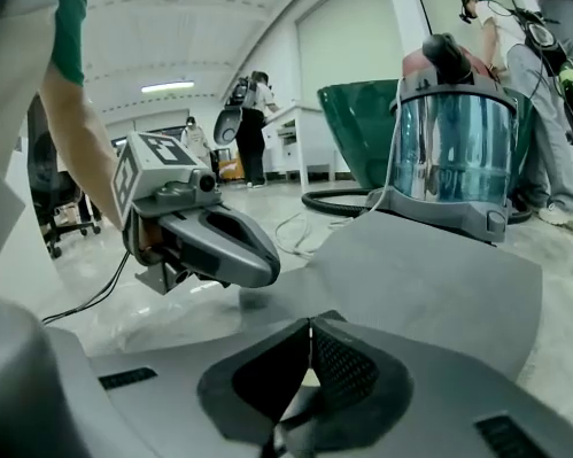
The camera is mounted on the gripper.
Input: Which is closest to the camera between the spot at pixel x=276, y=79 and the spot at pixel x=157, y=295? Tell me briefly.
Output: Looks like the spot at pixel x=157, y=295.
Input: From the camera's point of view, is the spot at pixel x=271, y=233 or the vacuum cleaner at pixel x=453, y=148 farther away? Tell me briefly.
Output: The spot at pixel x=271, y=233 is deeper.
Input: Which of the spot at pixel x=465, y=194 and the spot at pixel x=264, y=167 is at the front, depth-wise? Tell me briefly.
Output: The nearer one is the spot at pixel x=465, y=194.
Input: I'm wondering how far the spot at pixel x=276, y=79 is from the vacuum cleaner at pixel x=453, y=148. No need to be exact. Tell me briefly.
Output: Around 299 centimetres.
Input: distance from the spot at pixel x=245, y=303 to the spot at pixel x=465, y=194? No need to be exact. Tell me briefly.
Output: roughly 42 centimetres
